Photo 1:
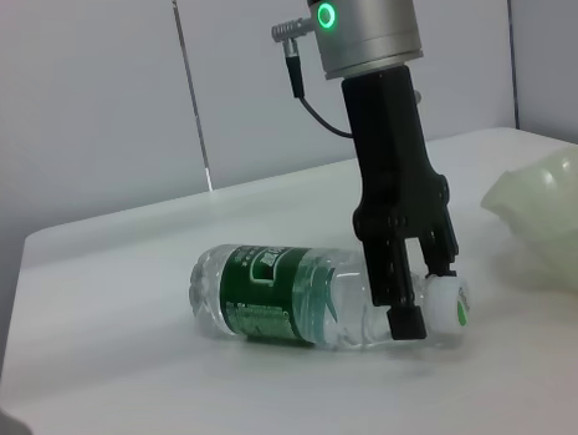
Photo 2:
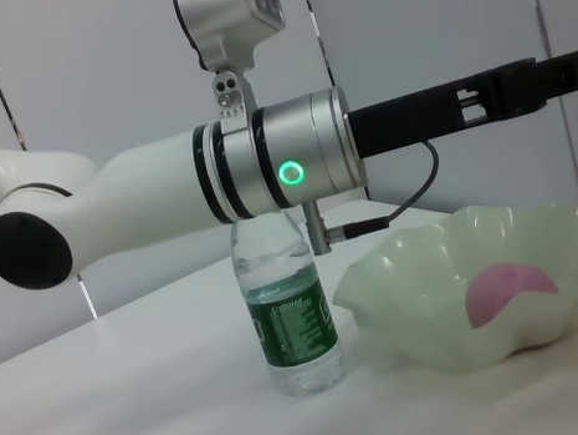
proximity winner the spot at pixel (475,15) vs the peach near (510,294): peach near (510,294)
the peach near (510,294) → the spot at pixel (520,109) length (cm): 19
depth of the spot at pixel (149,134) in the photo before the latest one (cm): 86
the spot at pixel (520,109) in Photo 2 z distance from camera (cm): 37
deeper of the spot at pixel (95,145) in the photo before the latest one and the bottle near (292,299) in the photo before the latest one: spot at pixel (95,145) in the photo before the latest one
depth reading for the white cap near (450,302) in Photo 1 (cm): 42
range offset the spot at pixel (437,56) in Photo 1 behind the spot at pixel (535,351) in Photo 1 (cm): 48
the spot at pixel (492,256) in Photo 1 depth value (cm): 57
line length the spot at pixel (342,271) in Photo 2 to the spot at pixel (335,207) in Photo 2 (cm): 25
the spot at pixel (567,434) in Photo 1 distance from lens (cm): 36
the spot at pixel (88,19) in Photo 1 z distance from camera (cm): 81
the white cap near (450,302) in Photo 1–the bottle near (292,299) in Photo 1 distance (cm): 9
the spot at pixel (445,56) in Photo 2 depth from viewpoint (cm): 78
